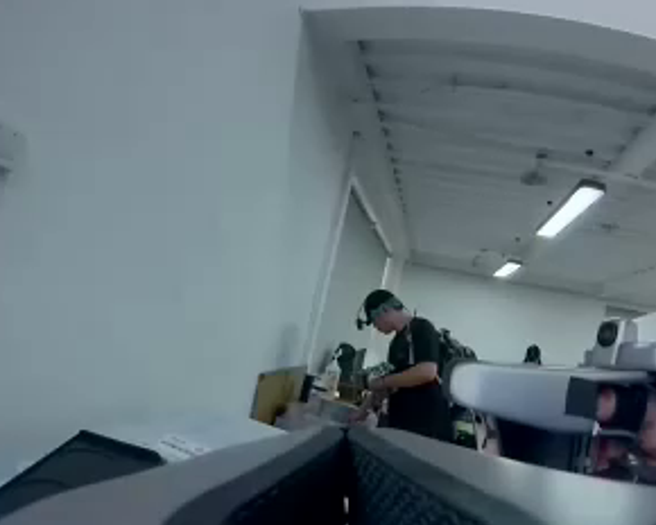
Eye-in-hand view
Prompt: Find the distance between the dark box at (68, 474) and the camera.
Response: Around 0.338 m.

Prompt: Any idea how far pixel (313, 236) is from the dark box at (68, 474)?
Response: Around 1.821 m.

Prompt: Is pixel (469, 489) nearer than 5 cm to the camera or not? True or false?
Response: False.

